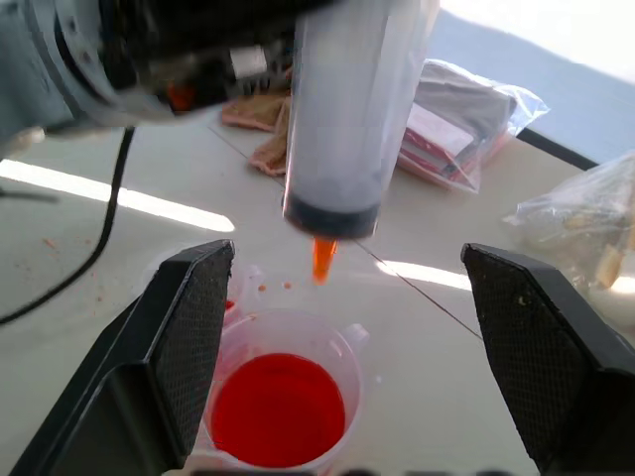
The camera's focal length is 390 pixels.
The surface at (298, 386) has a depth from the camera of 27 centimetres.
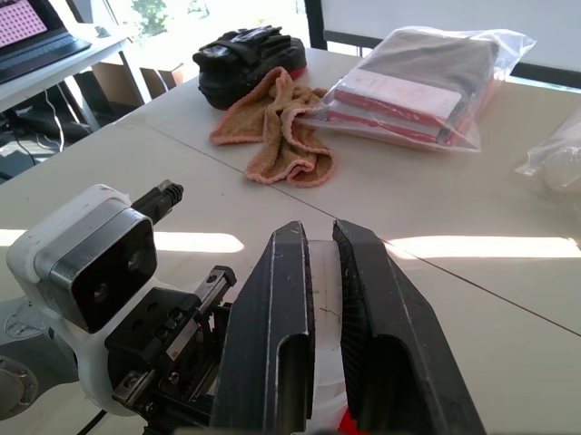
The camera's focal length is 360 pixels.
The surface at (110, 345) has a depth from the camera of 15 centimetres.
